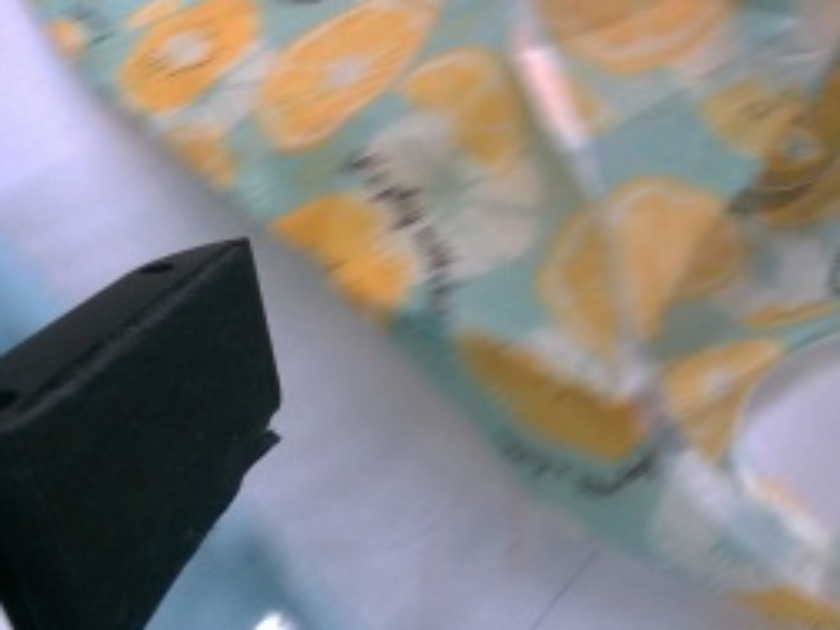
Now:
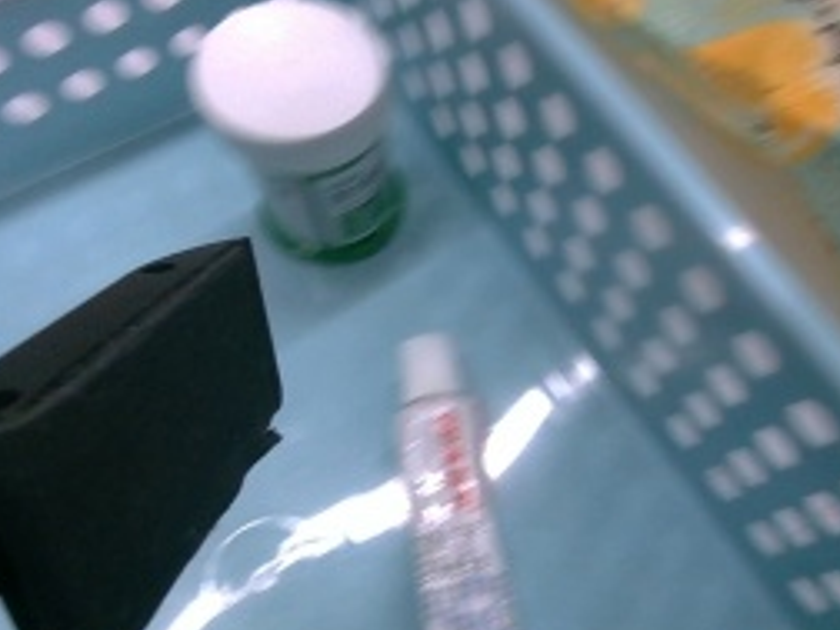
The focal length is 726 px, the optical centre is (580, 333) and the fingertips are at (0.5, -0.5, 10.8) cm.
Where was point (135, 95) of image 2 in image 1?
out of view
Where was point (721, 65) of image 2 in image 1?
[295, 240]
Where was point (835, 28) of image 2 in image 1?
[391, 193]
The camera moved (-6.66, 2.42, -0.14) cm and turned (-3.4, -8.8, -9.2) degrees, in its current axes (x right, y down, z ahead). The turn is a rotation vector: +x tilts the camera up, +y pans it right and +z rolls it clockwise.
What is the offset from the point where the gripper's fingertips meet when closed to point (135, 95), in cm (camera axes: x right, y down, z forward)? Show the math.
Match in image 1: out of view, so can't triangulate
Depth ~ 19.9 cm
Right of the camera = (x - centre x) * depth / focal length = (135 - 580) * 19.9 / 726 = -12.2 cm
Down from the camera = (y - centre y) * depth / focal length = (95 - 333) * 19.9 / 726 = -6.5 cm
From the fingertips = (right, down, depth) - fingertips = (-12.2, -6.5, 19.9) - (0.5, -0.5, 10.8) = (-12.7, -6.0, 9.1) cm
Would the fingertips close on that exact spot? no
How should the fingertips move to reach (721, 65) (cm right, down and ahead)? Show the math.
Match in image 1: (295, 240)
Lens distortion: small
Corrected for the turn = (295, 240) rotated by (3.4, 8.8, 9.2) degrees = (435, 167)
Shift in x = 435 - 721 = -286 px
Pixels from centre = 435 - 580 = -145 px
Depth = (focal length * move right - pixels from centre * move ahead) / shift = (726 * (-6.66) - (-145) * (-0.14)) / (-286) = (-4835.16 - 20.3) / (-286) = -4855.46 / (-286) = 17.0 cm
Right of the camera = (x - centre x) * depth / focal length = (721 - 580) * 17.0 / 726 = 3.3 cm
Down from the camera = (y - centre y) * depth / focal length = (65 - 333) * 17.0 / 726 = -6.3 cm
From the fingertips = (right, down, depth) - fingertips = (3.3, -6.3, 17.0) - (0.5, -0.5, 10.8) = (2.8, -5.8, 6.2) cm
Would the fingertips close on that exact spot? no
